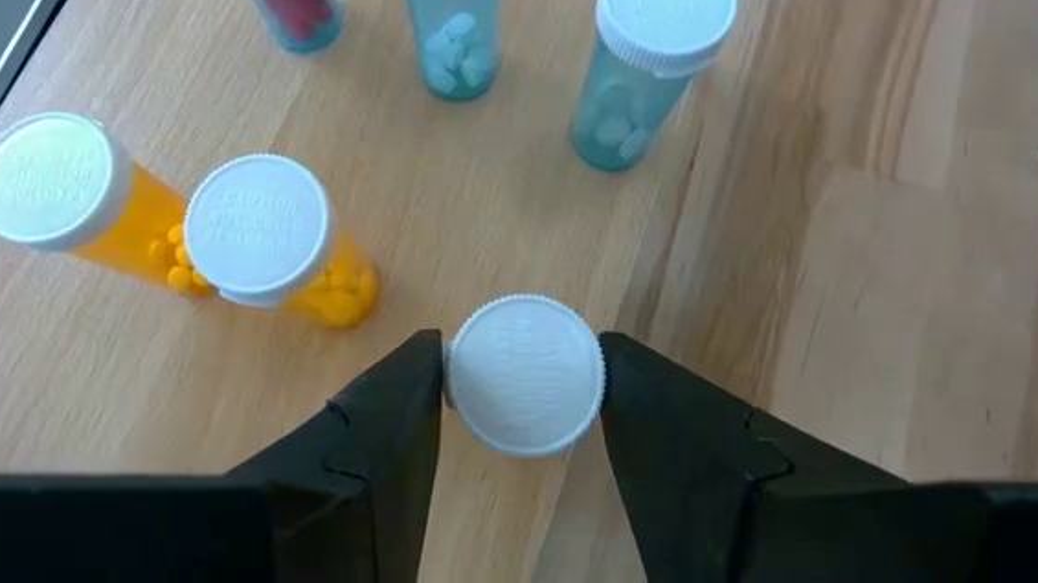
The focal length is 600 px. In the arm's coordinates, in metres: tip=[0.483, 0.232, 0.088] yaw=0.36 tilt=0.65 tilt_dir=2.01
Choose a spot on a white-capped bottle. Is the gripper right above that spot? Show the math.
White-capped bottle: at (522, 374)
Where the gripper would land: (531, 360)
Error right in the image: about -0.001 m
Error up in the image: about -0.004 m
Image right, in the arm's axes = (cos(yaw), sin(yaw)) = (cos(0.36), sin(0.36)) = (0.936, 0.352)
Image up, in the arm's axes = (-sin(yaw), cos(yaw)) = (-0.352, 0.936)
Move = error right * image right + error up * image up = -0.001 * (0.936, 0.352) + (-0.004) * (-0.352, 0.936) = (0.000, -0.004) m
Goal = tip + move = (0.483, 0.232) + (0.000, -0.004) = (0.483, 0.228) m
Distance to move = sqrt(0.000^2 + (-0.004)^2) = 0.004 m
Lined up (within 0.02 m)? 0.004 < 0.02, so yes
